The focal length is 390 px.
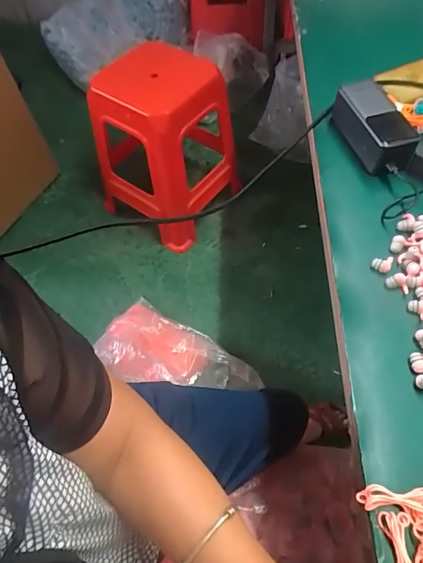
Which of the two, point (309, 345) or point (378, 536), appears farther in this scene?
point (309, 345)

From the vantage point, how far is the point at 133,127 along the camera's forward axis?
1154mm

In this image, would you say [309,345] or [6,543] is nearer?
[6,543]

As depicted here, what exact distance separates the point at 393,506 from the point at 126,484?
21.5 centimetres

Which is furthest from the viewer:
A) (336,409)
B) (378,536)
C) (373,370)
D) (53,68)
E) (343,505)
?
(53,68)

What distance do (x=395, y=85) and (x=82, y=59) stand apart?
2.020 metres

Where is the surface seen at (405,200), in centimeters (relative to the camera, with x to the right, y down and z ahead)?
(23.9, -10.0, 48.2)

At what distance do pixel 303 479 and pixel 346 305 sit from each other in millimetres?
393

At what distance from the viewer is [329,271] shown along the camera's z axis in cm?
44.3

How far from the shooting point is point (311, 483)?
65.8cm

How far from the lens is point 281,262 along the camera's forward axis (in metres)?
1.384

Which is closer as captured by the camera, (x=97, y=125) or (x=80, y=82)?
(x=97, y=125)

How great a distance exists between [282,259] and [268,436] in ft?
2.848

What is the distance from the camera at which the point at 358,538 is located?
23.96 inches

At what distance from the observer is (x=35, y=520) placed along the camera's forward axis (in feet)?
0.827

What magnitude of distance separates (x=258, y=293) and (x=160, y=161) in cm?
53.2

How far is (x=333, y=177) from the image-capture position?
21.24 inches

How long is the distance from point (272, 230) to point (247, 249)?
0.410 feet

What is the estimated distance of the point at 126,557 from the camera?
375 mm

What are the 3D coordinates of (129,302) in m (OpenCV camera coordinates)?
(-0.276, 0.070, 1.321)

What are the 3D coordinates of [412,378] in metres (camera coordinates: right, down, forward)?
(0.193, 0.093, 0.375)

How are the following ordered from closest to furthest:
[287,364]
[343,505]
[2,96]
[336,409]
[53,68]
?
[343,505]
[336,409]
[287,364]
[2,96]
[53,68]

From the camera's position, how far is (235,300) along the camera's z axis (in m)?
1.307
